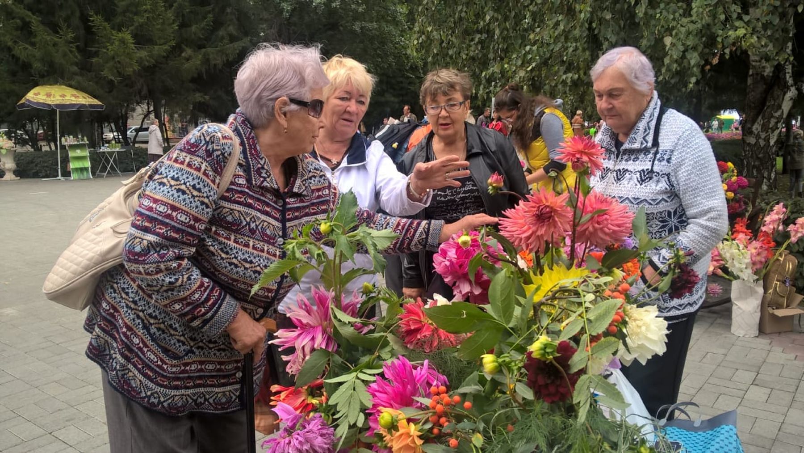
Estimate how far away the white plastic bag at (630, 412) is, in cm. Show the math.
Edge pixels: (604, 375), (654, 439)
Physical size ≈ 17.9 cm
Size in pixels = √((654 - 604)² + (439 - 375)²) = 81 px
Focal length ≈ 640 px
Depth = focal length × physical size / size in pixels = 640 × 17.9 / 81 = 141.4 cm
